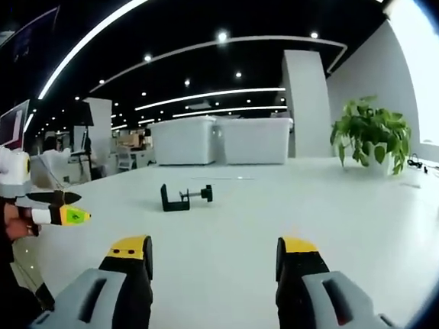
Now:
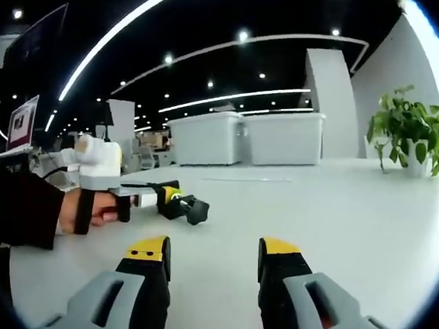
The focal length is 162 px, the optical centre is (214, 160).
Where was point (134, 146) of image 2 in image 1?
[111, 145]
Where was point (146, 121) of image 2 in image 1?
[122, 119]
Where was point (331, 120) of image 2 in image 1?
[304, 119]
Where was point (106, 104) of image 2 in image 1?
[86, 105]
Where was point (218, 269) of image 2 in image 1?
[201, 239]
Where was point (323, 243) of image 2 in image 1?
[273, 224]
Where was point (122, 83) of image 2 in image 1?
[101, 81]
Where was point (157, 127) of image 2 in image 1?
[133, 125]
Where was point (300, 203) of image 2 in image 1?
[261, 196]
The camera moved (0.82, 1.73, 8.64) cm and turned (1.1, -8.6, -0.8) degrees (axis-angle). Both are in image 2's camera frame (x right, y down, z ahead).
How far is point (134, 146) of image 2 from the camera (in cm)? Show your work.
Match in image 1: (111, 145)
Lens distortion: too large to triangulate
Depth by eye ≈ 367.2 cm
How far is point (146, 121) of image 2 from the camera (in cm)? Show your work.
Match in image 1: (122, 119)
Lens distortion: too large to triangulate
Depth by eye ≈ 517.7 cm
